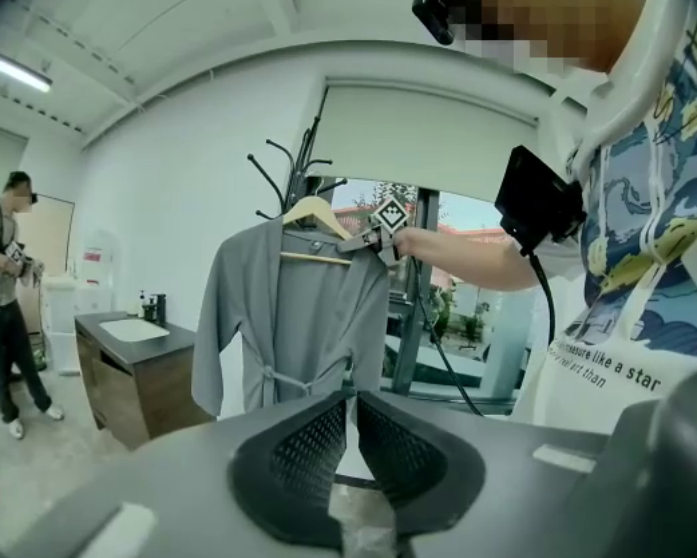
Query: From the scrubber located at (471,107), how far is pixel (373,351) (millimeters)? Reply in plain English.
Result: I don't see the scrubber anywhere in the frame.
